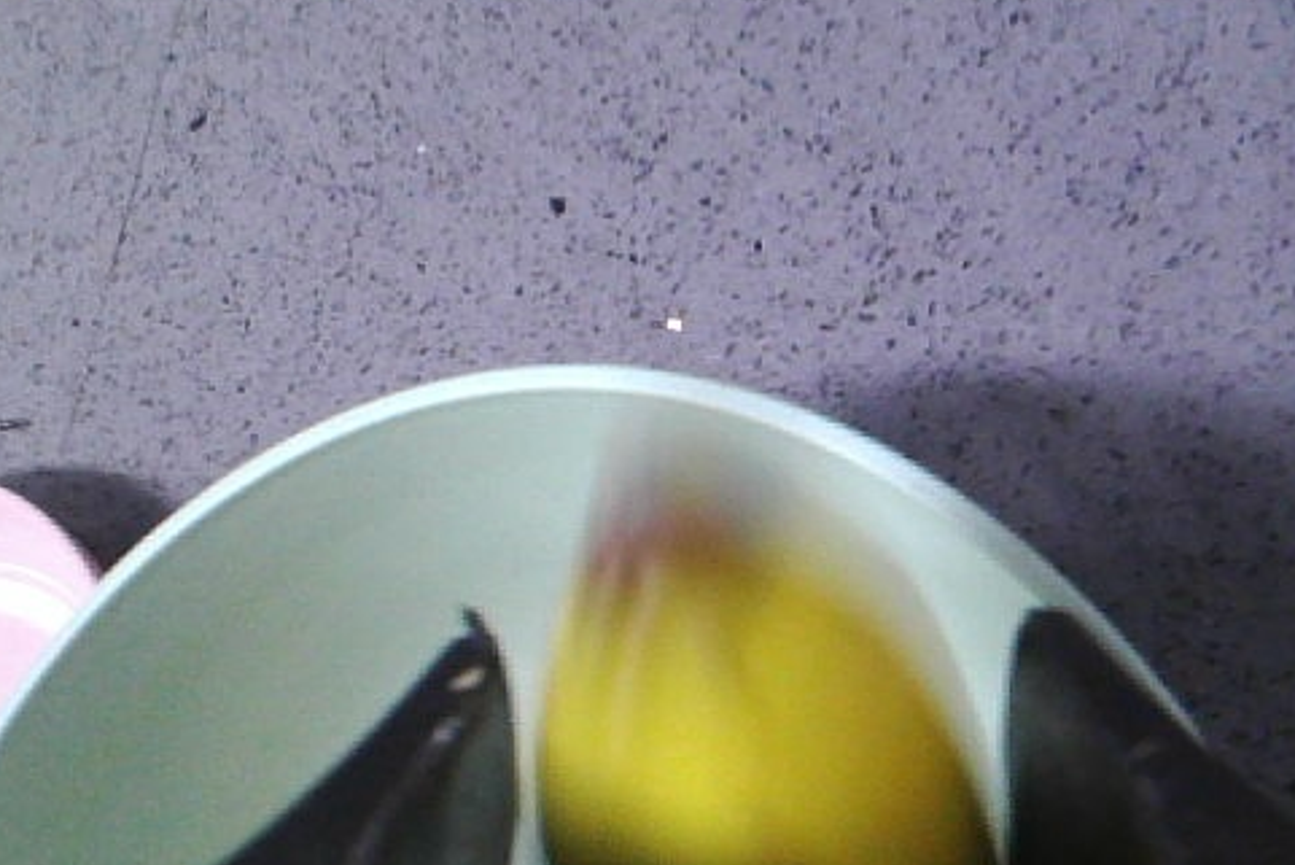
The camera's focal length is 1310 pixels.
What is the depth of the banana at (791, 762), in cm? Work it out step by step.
True size ≈ 4.1 cm
Edge pixels: (539, 762), (965, 762)
Size in pixels = 965 - 539 = 426 px
Distance = focal length · true size / size in pixels = 1310 · 4.1 / 426 = 12.6 cm
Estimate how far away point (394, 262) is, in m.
0.333
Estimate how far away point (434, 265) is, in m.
0.327
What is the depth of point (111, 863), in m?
0.222
